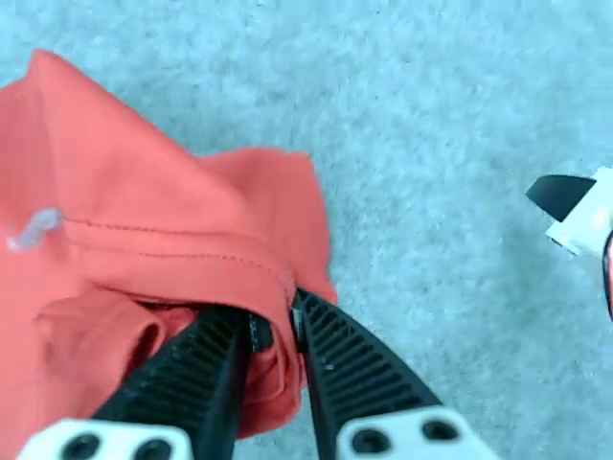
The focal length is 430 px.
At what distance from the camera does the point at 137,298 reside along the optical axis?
0.133 m

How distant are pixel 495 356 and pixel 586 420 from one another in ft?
0.258

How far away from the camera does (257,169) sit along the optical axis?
0.647ft

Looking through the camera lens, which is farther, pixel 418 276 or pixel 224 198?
pixel 418 276

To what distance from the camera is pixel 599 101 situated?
350 mm

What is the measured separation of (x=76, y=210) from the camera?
0.135 metres

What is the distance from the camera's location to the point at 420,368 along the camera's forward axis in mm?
236

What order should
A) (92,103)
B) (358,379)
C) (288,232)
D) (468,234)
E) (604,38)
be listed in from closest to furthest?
(358,379) < (92,103) < (288,232) < (468,234) < (604,38)

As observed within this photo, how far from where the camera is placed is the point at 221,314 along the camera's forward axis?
0.115m

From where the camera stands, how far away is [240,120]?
0.769ft

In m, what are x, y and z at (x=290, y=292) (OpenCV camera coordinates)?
(-0.002, 0.020, 0.128)

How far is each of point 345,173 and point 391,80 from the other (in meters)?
0.077

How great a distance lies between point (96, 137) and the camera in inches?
5.18

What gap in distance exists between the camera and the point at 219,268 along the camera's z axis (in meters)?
0.127

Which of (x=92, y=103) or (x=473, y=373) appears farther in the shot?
(x=473, y=373)

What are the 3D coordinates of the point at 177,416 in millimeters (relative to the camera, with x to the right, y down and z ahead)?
(-22, 35, 80)

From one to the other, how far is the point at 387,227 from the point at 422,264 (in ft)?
0.098

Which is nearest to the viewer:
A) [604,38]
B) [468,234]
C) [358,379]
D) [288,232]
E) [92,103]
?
[358,379]

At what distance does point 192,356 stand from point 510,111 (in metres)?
0.299

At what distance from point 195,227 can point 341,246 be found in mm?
117

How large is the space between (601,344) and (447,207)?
142 millimetres

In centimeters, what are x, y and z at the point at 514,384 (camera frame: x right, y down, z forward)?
(12.7, 9.3, 25.4)

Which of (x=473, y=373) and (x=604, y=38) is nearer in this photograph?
(x=473, y=373)
